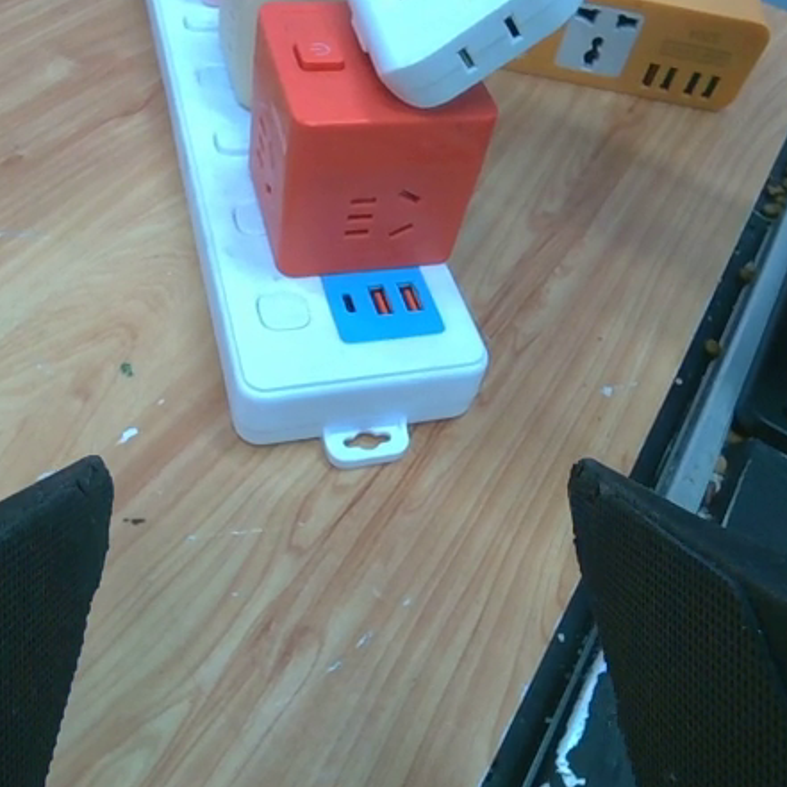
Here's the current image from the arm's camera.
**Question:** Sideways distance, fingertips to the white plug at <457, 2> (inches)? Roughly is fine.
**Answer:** 1 in to the right.

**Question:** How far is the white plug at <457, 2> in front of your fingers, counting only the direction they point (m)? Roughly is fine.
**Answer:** About 0.11 m.

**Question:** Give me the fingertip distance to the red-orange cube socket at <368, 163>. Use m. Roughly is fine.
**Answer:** About 0.10 m.

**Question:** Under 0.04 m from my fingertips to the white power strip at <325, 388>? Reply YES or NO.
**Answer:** NO.

